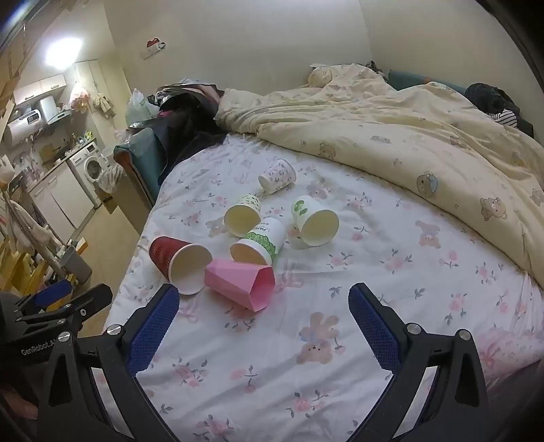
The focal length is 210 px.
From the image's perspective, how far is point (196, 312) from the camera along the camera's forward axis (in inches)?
11.79

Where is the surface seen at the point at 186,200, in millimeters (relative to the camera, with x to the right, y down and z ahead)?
(-213, -72, 551)

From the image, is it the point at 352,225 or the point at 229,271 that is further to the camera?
the point at 352,225

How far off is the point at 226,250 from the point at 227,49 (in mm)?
1602

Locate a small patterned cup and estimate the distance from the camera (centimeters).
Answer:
(277, 176), 47.6 centimeters

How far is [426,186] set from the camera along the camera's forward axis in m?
0.32

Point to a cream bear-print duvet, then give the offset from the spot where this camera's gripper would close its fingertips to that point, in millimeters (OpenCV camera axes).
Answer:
(391, 136), offset (333, -271, 309)

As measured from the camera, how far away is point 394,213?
1.134ft

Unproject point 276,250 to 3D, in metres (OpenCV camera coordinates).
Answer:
(0.021, 0.038, 0.329)

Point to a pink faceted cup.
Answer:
(241, 282)

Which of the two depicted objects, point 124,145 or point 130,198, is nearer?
point 124,145

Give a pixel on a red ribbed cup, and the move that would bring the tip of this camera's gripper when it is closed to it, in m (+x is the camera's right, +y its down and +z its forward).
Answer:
[178, 262], offset (-0.133, 0.020, 0.175)

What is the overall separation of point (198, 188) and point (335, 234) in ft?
1.35

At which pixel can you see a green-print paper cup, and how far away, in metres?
(260, 243), 0.308 metres

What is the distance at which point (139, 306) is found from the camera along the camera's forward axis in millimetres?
321

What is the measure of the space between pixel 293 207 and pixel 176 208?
32.2 centimetres

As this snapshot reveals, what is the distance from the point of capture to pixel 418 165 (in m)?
0.33

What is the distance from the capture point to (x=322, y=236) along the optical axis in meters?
0.35

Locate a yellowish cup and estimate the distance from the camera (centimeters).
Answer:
(241, 216), 38.4 centimeters

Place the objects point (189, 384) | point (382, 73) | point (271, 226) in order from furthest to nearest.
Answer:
point (382, 73)
point (271, 226)
point (189, 384)

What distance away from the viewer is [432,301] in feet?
0.68

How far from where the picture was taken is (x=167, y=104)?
39.44 inches

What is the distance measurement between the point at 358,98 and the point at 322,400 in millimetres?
1204
